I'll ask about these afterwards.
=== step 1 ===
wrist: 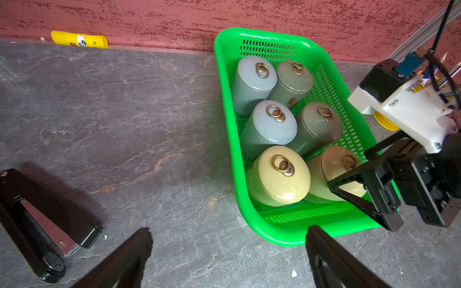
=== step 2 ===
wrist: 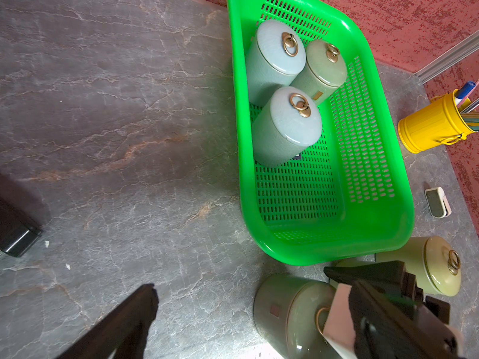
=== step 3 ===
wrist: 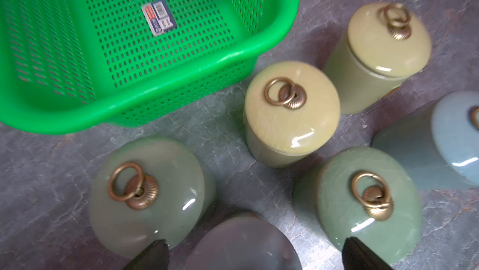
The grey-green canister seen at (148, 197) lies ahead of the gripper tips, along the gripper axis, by 0.029m.
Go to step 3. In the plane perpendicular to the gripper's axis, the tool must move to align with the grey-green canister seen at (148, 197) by 0.069m left and 0.006m up.
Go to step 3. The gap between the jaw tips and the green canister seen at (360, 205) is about 0.080m.
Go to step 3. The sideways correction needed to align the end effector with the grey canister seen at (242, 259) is 0.007m left.
